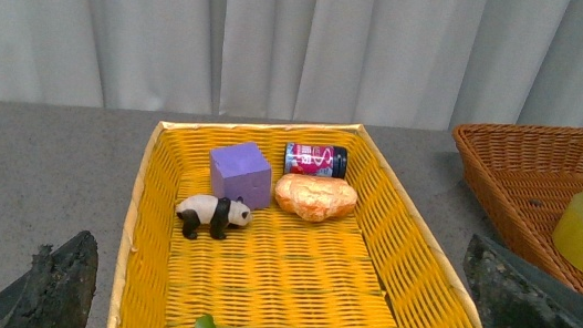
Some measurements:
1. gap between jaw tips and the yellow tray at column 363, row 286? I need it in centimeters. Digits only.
36.7
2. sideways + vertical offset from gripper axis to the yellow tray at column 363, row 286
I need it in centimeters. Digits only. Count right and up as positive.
(11.5, -25.4)
